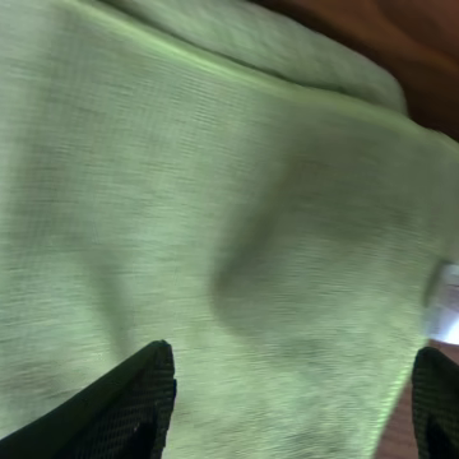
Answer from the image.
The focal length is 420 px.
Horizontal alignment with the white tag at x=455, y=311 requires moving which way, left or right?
right
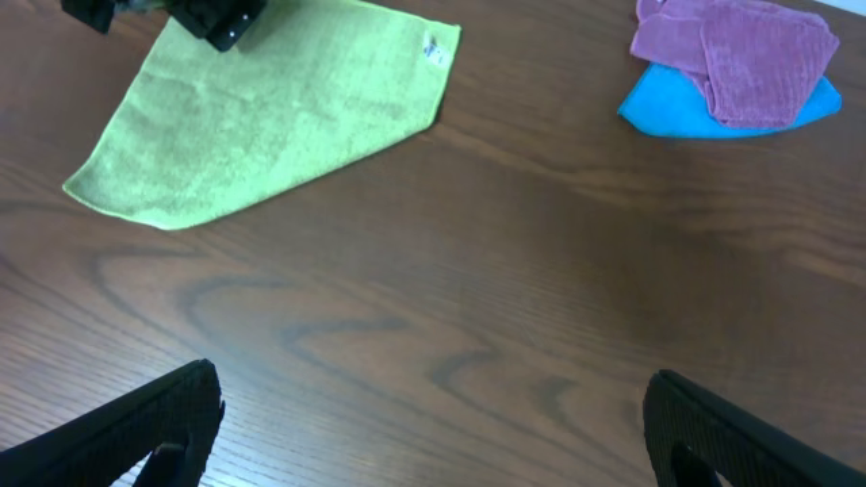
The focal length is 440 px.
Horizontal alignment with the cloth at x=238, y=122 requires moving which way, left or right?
left
